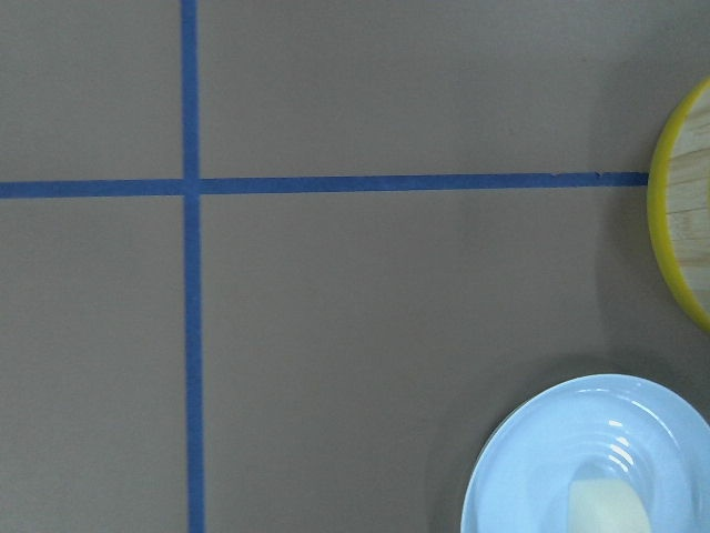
I'd like the distance from the camera to the spot at (214, 496).
12.4 inches
Could you estimate how far the spot at (113, 421) is from the camera?
12.2 inches
What's the 3D distance the spot at (525, 147) to the spot at (113, 421)?
12.2 inches
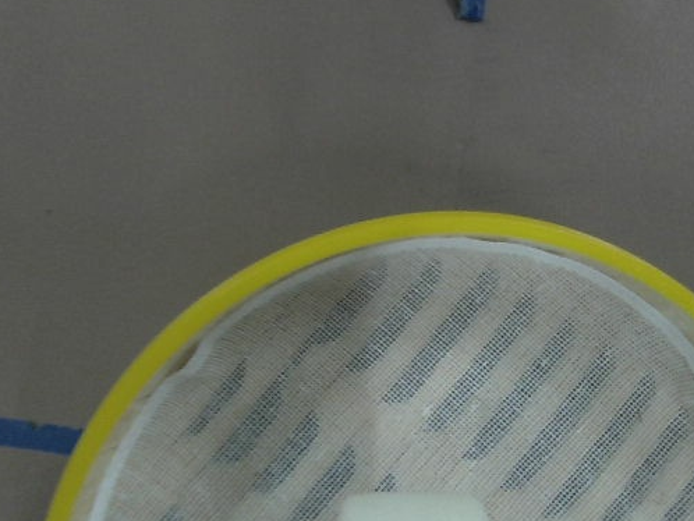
I'd like the distance from the camera to the spot at (140, 3).
9.7 inches
Could you estimate how far the spot at (148, 230) is from the camera?
9.3 inches
What's the 3D distance the spot at (140, 3) to the spot at (152, 460)?
6.5 inches
